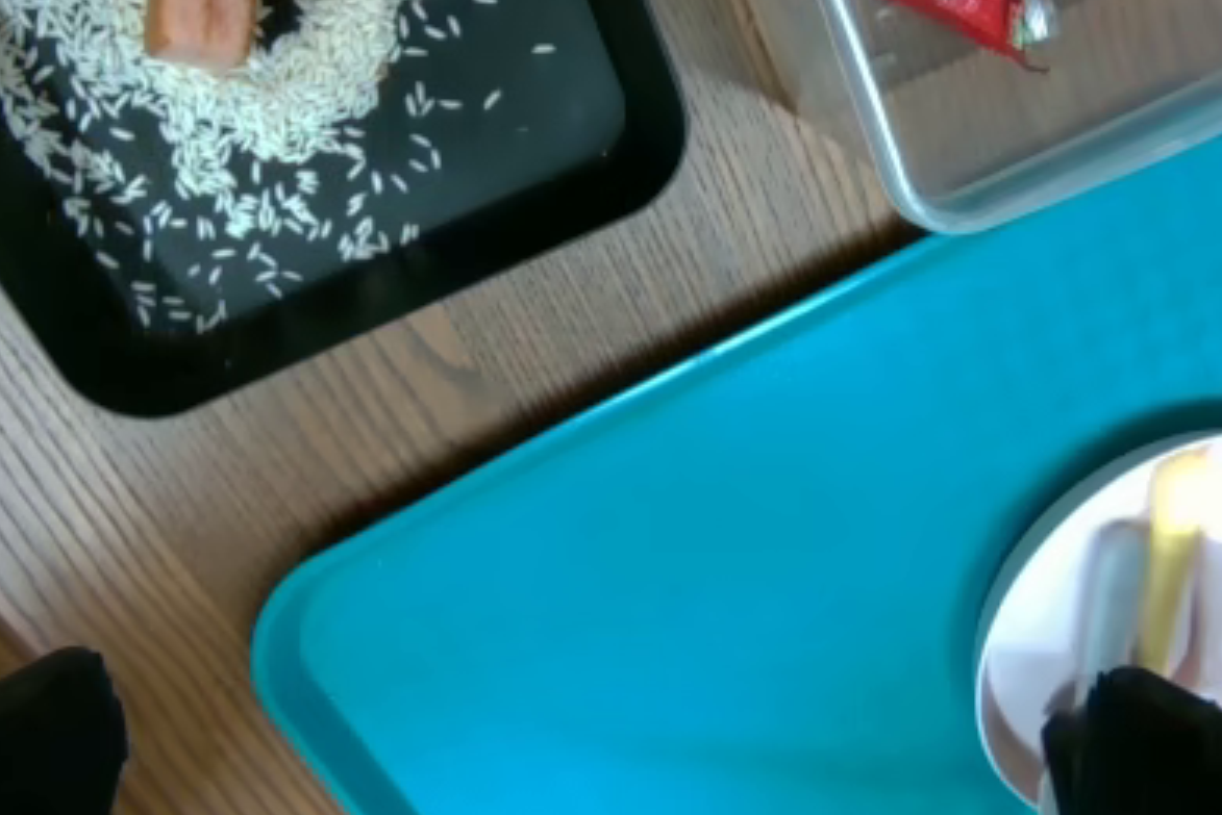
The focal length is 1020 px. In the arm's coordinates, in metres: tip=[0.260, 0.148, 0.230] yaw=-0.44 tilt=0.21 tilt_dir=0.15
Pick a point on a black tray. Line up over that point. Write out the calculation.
Black tray: at (526, 201)
Spot straight below the gripper: (471, 203)
Gap right in the picture ≈ 0.017 m
Gap up in the picture ≈ 0.000 m
Picture right, in the arm's axes = (cos(yaw), sin(yaw)) = (cos(-0.44), sin(-0.44)) = (0.905, -0.426)
Picture up, in the arm's axes = (-sin(yaw), cos(yaw)) = (0.426, 0.905)
Move = gap right * picture right + gap up * picture up = 0.017 * (0.905, -0.426) + 0.000 * (0.426, 0.905) = (0.015, -0.007) m
Goal = tip + move = (0.260, 0.148) + (0.015, -0.007) = (0.275, 0.141) m
Length of the move = sqrt(0.015^2 + (-0.007)^2) = 0.017 m
Lined up already (within 0.02 m)? 0.017 < 0.02, so yes
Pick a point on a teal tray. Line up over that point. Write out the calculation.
Teal tray: at (611, 676)
Spot straight below the gripper: (471, 203)
Gap right in the picture ≈ 0.047 m
Gap up in the picture ≈ -0.182 m
Picture right, in the arm's axes = (cos(yaw), sin(yaw)) = (cos(-0.44), sin(-0.44)) = (0.905, -0.426)
Picture up, in the arm's axes = (-sin(yaw), cos(yaw)) = (0.426, 0.905)
Move = gap right * picture right + gap up * picture up = 0.047 * (0.905, -0.426) + (-0.182) * (0.426, 0.905) = (-0.035, -0.185) m
Goal = tip + move = (0.260, 0.148) + (-0.035, -0.185) = (0.225, -0.037) m
Length of the move = sqrt((-0.035)^2 + (-0.185)^2) = 0.188 m
Lined up already (within 0.02 m)? 0.188 >= 0.02, so no
